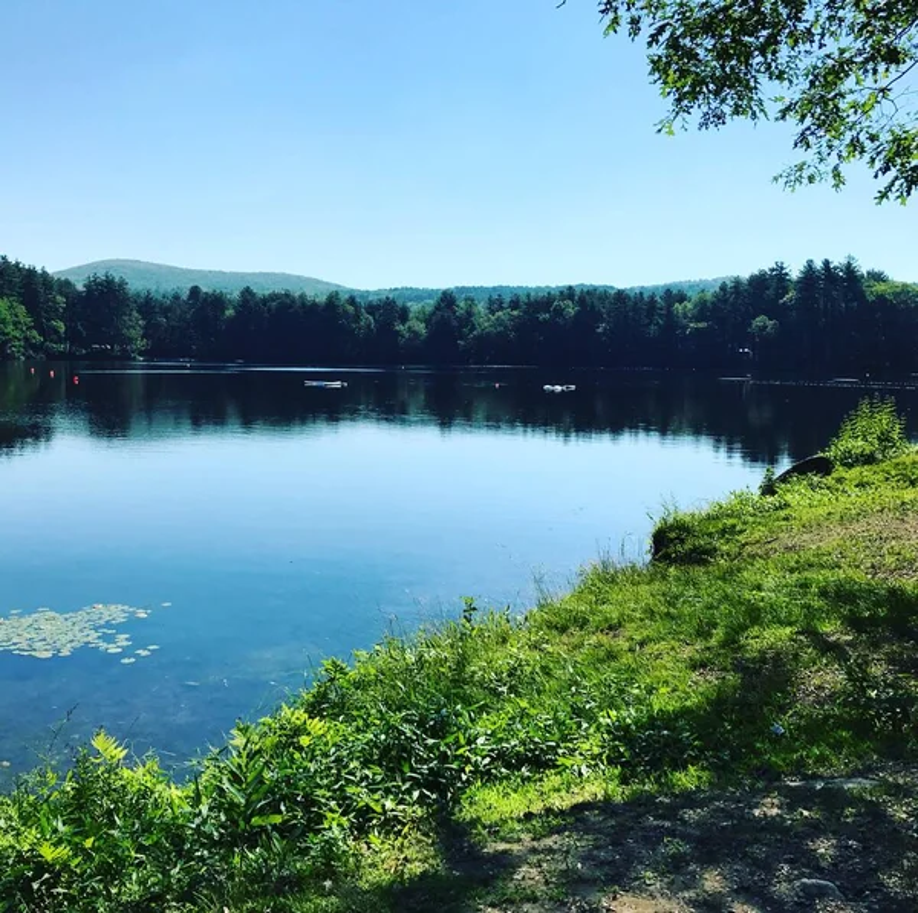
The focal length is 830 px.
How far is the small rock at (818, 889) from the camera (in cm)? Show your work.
Edge pixels: (794, 888), (838, 888)
True size ≈ 26.7 cm
Apparent size = 838 - 794 = 44 px
Depth = focal length × true size / apparent size = 830 × 26.7 / 44 = 503.7 cm
